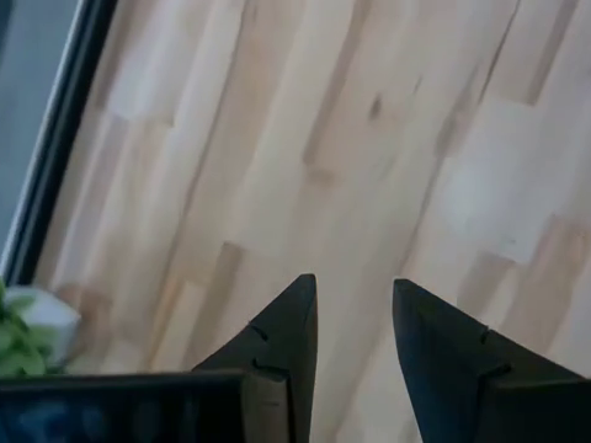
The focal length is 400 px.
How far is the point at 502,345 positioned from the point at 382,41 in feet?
1.123

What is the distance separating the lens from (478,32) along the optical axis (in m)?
0.335

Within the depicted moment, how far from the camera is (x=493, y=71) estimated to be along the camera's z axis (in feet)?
1.092

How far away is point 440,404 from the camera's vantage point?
0.074m

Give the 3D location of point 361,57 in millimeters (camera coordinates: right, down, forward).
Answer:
(60, -148, 357)

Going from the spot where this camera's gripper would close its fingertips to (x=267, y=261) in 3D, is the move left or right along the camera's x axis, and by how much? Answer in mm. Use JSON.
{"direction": "left", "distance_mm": 43}

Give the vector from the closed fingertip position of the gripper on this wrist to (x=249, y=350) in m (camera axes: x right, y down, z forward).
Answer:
(-0.025, 0.001, -0.042)

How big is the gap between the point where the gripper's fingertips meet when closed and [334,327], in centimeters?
27.2

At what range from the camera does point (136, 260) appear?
1.342 ft

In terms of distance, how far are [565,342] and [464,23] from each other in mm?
290

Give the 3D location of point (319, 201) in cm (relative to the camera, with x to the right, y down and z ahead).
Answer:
(2.3, -1.9, 36.8)

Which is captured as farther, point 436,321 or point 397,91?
point 397,91

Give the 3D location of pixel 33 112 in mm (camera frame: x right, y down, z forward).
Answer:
(-902, -377, 1434)

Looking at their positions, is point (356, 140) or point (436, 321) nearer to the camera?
point (436, 321)

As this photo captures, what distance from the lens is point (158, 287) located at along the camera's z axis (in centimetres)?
40.5

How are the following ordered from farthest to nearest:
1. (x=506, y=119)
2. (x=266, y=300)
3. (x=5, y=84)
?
(x=5, y=84), (x=266, y=300), (x=506, y=119)

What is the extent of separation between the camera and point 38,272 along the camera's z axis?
0.433m

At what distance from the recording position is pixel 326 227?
367 millimetres

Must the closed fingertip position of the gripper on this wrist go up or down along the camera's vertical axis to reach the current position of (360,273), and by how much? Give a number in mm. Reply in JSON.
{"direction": "down", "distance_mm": 28}

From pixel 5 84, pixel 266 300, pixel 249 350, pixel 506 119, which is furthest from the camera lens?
pixel 5 84

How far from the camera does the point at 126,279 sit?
41.2cm

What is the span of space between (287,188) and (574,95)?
260 millimetres

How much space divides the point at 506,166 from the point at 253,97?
0.778 feet

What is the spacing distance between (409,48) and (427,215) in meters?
0.149

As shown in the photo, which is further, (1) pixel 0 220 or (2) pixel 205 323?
(1) pixel 0 220

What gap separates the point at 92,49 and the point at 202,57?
0.113m

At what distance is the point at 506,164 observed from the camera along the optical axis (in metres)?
0.332
